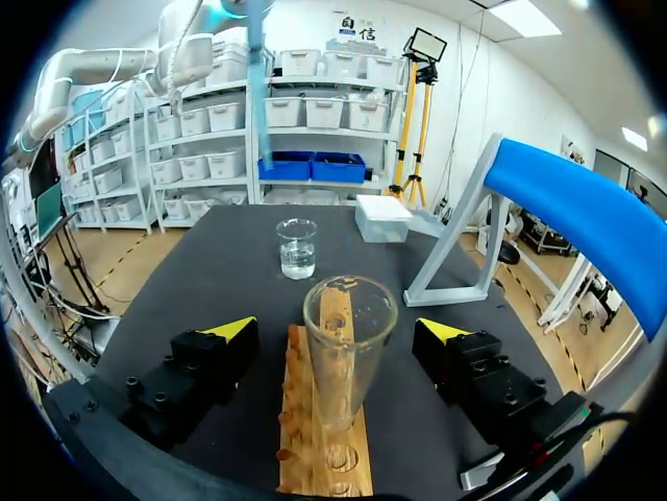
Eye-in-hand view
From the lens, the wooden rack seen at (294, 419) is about 6.2 inches away.
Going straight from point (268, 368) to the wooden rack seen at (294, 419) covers 3.0 inches.
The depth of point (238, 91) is 61.5 inches.
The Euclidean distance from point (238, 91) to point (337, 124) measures 43.7 inches.
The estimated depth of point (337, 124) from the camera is 56.8 inches.
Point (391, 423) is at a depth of 6.5 inches.
